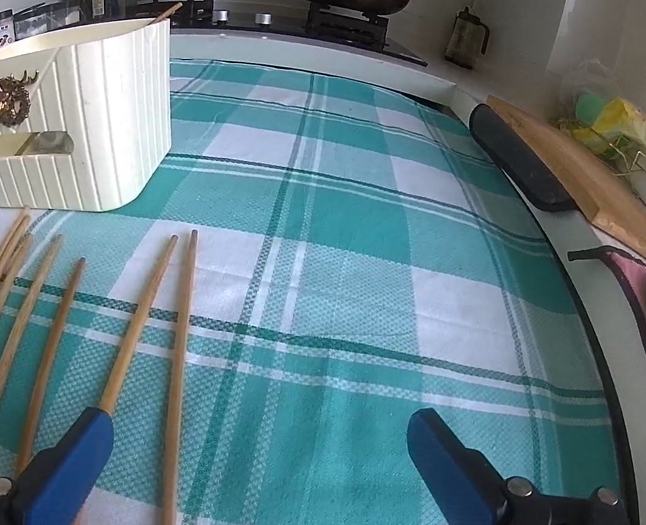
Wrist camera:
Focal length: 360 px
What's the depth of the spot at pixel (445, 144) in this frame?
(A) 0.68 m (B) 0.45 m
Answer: B
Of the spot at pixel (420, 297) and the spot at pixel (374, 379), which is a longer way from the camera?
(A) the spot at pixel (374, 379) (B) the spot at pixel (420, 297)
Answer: B
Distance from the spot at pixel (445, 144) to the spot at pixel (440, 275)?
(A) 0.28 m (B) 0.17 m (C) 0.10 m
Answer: A
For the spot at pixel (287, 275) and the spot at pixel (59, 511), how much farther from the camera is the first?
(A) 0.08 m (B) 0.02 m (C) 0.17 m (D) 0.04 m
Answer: C
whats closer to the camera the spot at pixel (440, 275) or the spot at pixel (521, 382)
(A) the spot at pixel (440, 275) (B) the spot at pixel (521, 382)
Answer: B
